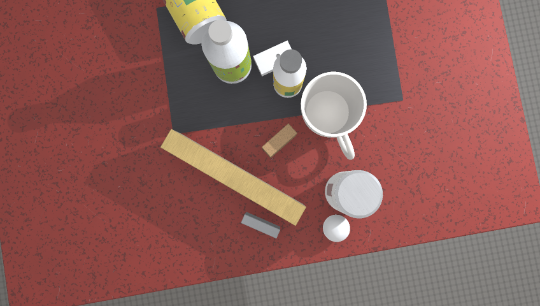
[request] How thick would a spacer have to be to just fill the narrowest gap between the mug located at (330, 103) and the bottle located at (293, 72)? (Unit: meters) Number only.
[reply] 0.009
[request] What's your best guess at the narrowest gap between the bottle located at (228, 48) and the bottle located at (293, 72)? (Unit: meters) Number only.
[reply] 0.042
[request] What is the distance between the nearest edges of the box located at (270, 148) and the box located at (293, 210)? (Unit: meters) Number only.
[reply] 0.039
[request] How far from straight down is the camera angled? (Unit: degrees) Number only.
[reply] 4
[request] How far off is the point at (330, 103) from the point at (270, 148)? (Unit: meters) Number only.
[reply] 0.132
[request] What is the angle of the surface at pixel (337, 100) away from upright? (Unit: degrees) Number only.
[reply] 90
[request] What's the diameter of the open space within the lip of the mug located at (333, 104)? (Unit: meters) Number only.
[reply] 0.089
